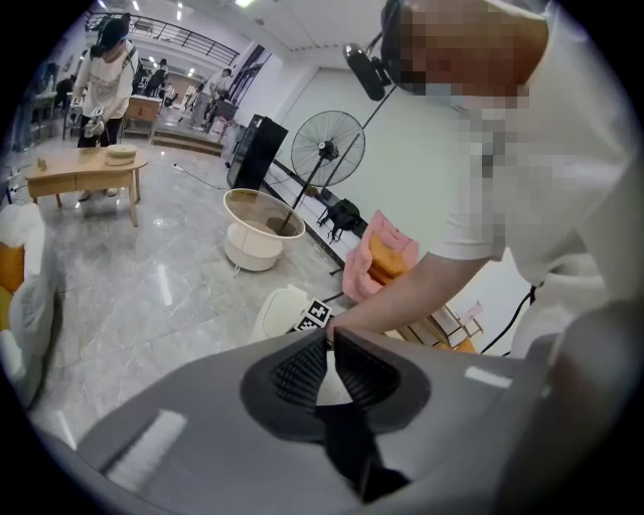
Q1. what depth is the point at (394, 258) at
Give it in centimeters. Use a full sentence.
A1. Along the camera's viewing axis, the point at (394, 258) is 127.9 centimeters out.

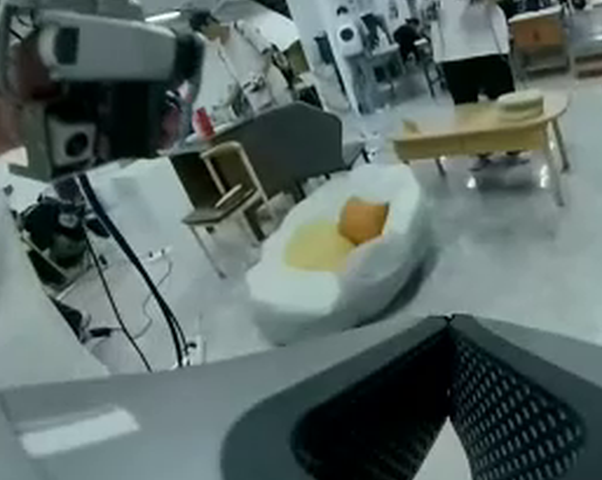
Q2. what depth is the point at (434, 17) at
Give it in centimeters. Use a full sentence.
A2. Along the camera's viewing axis, the point at (434, 17) is 165.9 centimeters out.

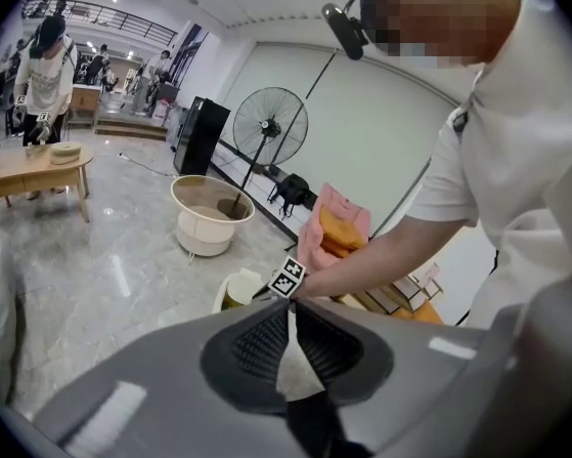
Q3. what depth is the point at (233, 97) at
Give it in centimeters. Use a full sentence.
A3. Along the camera's viewing axis, the point at (233, 97) is 235.4 centimeters out.

